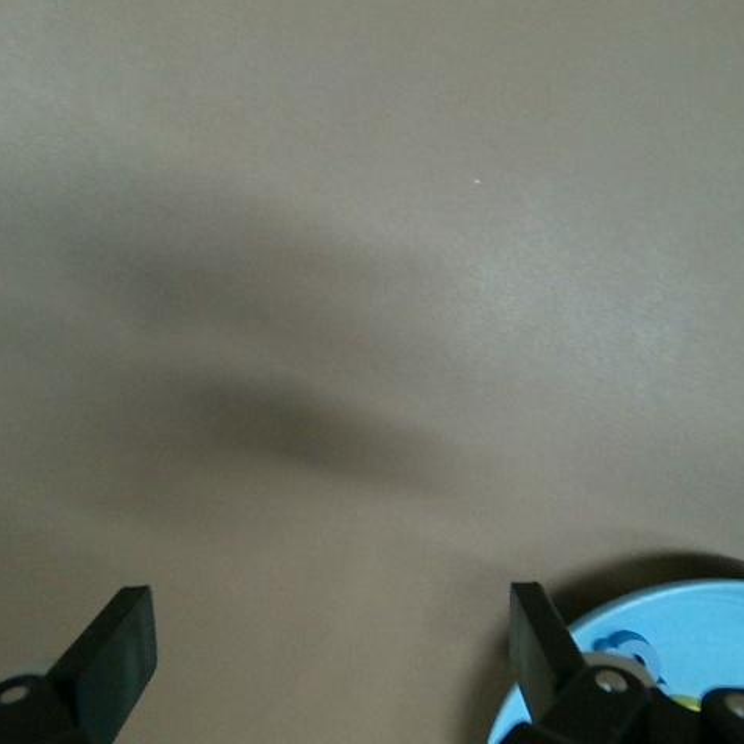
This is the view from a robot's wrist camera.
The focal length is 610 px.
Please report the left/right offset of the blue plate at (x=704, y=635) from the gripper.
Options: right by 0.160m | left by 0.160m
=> right by 0.160m
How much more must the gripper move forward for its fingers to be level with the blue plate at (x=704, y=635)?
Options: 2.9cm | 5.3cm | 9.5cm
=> 9.5cm
